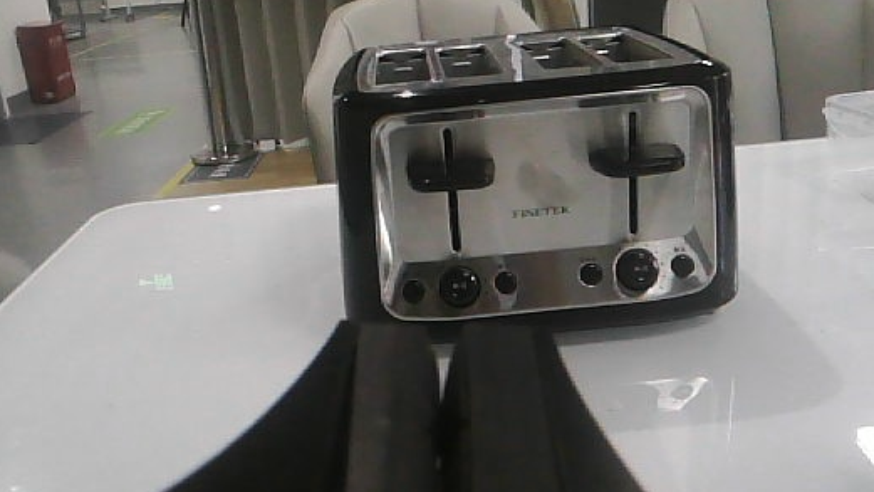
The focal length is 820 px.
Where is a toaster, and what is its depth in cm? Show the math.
Position in the image: (542, 175)
Opposite edges: (337, 190), (732, 170)
Span in pixels = √((732 − 337)² + (190 − 170)²) = 396 px
Physical span ≈ 24.9 cm
Depth = focal length × physical span ÷ span in pixels = 820 × 24.9 ÷ 396 = 51.6 cm
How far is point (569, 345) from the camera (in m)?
0.541
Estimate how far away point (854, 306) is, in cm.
56.2
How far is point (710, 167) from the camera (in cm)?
51.6
